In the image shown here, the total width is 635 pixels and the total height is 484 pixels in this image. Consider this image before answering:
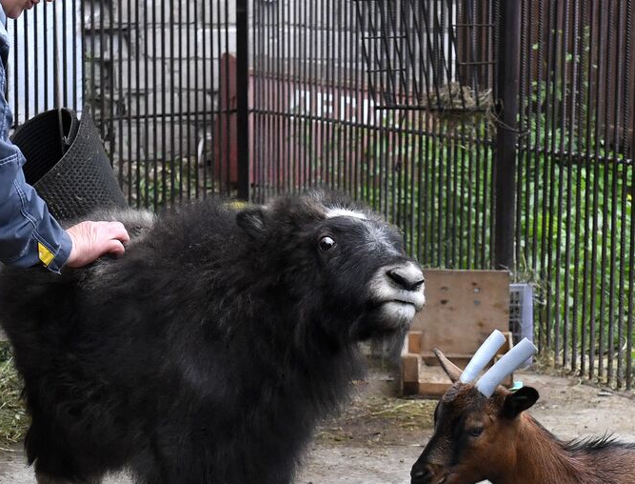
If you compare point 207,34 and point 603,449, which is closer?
point 603,449

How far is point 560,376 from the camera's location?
26.0ft

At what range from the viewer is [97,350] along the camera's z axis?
4317mm

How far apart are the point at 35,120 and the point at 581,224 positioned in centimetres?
379

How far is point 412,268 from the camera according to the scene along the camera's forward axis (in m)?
4.03

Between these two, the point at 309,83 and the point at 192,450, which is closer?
the point at 192,450

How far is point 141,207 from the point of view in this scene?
9483 mm

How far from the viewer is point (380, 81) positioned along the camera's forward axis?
8819mm

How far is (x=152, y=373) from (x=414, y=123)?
4623 mm

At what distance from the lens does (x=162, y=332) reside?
419 centimetres

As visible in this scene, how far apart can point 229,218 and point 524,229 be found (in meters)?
3.92

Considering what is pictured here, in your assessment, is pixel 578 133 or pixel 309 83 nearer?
pixel 578 133

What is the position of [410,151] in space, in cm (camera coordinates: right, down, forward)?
(55, -54, 861)

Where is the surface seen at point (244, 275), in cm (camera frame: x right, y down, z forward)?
(-21, 10, 419)

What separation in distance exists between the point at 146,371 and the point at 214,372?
231 mm

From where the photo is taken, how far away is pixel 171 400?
163 inches

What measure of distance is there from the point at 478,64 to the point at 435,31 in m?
0.37

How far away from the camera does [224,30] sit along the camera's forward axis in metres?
9.91

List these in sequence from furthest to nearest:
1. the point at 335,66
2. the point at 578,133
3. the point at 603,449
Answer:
1. the point at 335,66
2. the point at 578,133
3. the point at 603,449

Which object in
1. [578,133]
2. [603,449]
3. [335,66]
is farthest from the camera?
[335,66]

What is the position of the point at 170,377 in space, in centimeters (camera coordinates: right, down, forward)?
(-42, 39, 413)

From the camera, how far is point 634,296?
7.47 m

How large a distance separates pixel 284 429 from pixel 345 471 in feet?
7.26
